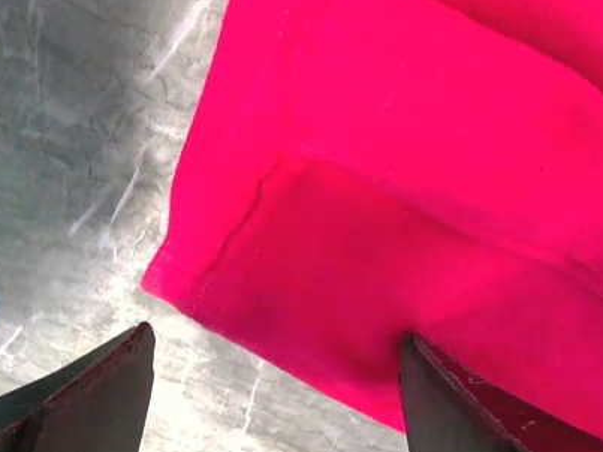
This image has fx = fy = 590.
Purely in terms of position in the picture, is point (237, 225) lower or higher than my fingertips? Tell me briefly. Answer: Point (237, 225) is higher in the picture.
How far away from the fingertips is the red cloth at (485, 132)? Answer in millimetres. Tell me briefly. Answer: The red cloth sits 71 millimetres from the gripper's fingertips.
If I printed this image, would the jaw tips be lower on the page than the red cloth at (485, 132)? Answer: Yes.
